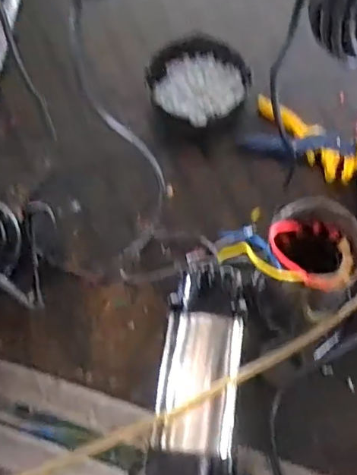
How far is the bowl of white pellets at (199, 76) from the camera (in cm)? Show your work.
Opposite edges: (146, 82), (252, 82)
Actual span ≈ 15.5 cm
Span in the image = 252 − 146 = 106 px
Focal length ≈ 500 px
Distance from the camera = focal length × actual span ÷ span in the image = 500 × 15.5 ÷ 106 = 73.1 cm
